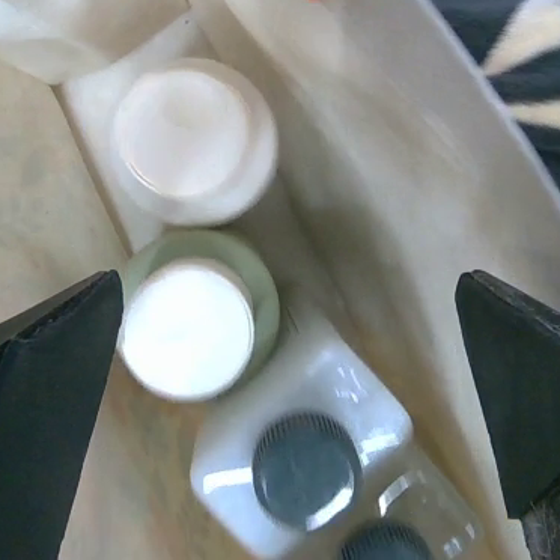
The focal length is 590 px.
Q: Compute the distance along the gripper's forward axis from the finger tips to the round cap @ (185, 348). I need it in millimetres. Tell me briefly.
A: 13 millimetres.
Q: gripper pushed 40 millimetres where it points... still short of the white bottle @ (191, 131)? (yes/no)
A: Yes.
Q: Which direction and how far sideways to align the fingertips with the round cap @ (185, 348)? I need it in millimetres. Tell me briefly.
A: Roughly 37 millimetres to the left.
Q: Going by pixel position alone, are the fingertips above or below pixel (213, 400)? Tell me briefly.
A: The fingertips appear above pixel (213, 400) in the photo.
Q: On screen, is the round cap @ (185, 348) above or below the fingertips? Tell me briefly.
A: In the photo, the round cap @ (185, 348) is below the fingertips.
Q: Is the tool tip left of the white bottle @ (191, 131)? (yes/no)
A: No.
